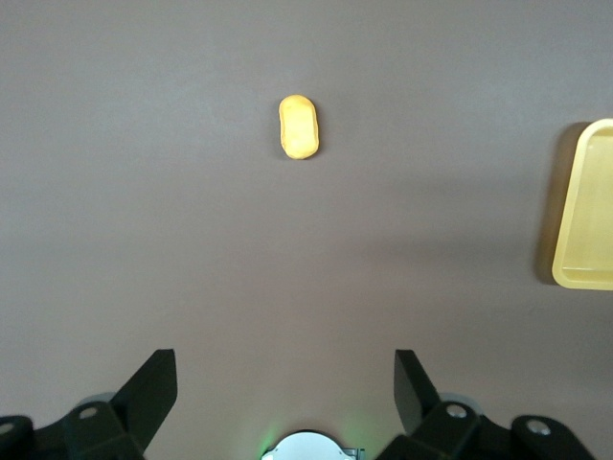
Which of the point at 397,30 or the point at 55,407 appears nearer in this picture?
the point at 397,30

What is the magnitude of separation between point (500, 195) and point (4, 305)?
2.966ft

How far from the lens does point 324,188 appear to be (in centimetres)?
60.2

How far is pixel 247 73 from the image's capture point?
1.861ft

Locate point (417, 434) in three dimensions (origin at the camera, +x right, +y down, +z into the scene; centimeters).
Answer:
(2.7, 5.0, 9.2)

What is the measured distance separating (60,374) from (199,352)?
290mm

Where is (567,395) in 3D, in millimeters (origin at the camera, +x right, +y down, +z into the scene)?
(459, 287, 654)

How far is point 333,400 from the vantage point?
69.0 centimetres

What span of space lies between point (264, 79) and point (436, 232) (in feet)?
1.195

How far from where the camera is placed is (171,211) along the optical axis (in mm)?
627

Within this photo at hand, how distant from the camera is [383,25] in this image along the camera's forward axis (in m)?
0.541

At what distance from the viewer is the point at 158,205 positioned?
0.626m

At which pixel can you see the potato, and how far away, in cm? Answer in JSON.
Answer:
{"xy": [298, 126], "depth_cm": 52.4}

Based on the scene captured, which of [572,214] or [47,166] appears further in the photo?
[47,166]

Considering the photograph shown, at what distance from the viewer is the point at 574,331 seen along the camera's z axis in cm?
62.7

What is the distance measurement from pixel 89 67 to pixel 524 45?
661 mm

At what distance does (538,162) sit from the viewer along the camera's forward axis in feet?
1.873

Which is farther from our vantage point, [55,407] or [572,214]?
[55,407]
